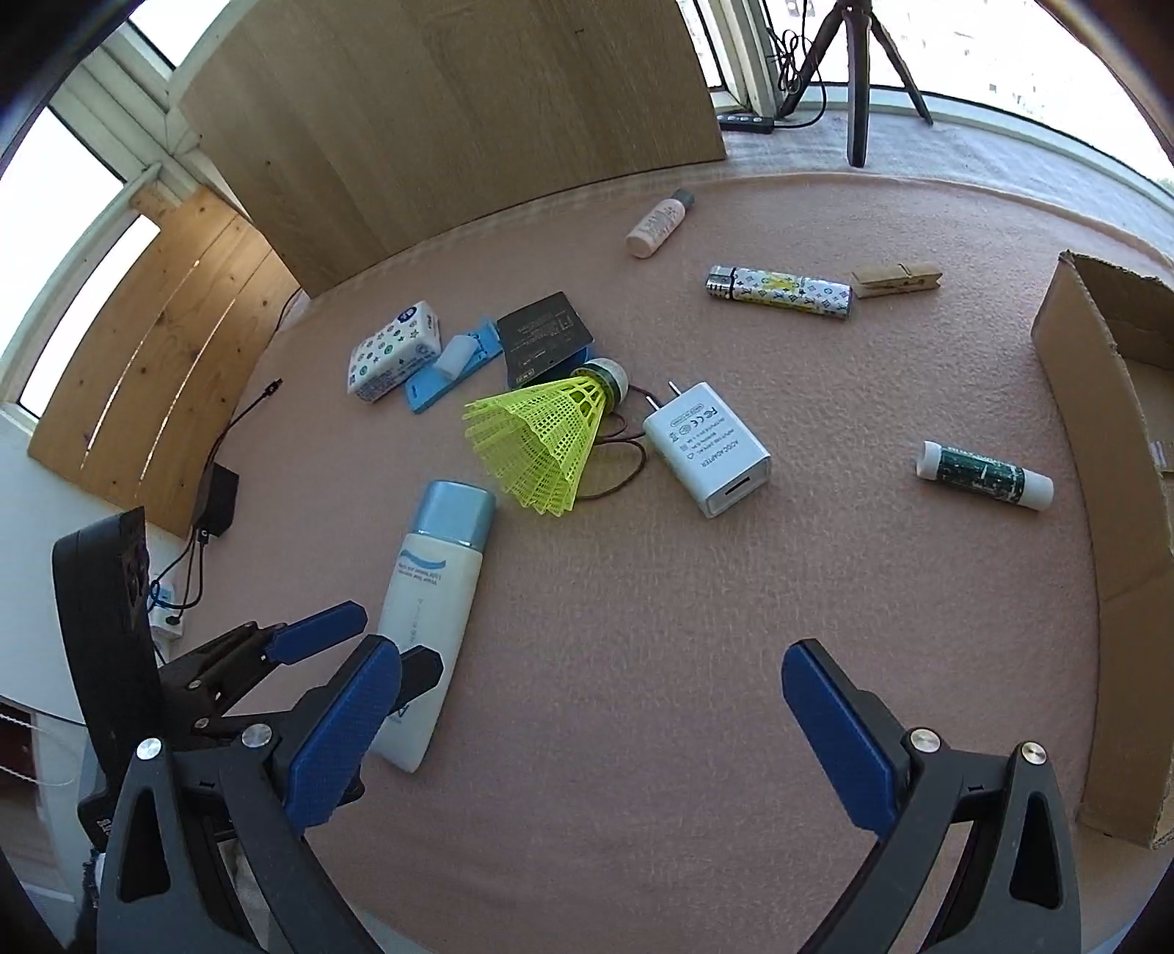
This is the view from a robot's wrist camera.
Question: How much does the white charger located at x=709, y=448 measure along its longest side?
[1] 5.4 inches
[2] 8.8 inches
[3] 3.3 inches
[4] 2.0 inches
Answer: 4

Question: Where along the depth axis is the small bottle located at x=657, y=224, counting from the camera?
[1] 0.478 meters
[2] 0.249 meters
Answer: 2

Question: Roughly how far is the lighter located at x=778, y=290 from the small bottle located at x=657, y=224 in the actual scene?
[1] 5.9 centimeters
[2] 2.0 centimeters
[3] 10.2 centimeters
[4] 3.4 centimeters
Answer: 3

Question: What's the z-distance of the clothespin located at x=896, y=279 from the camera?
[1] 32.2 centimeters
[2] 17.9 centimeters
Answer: 2

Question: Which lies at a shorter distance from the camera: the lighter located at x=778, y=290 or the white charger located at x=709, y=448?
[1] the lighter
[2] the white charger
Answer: 2

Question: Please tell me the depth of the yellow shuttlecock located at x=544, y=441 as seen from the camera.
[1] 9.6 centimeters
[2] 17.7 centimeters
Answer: 2

